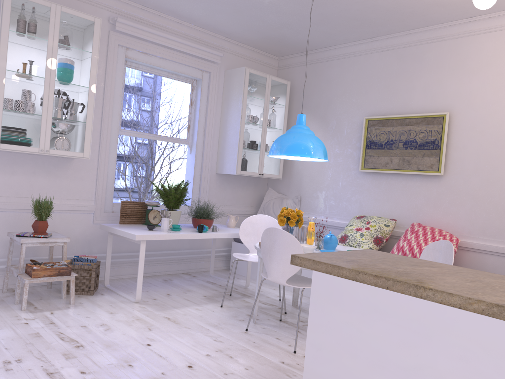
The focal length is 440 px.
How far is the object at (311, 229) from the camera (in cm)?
394.1
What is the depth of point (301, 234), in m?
3.837
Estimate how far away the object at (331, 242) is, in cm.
386.7
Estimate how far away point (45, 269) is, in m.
3.558
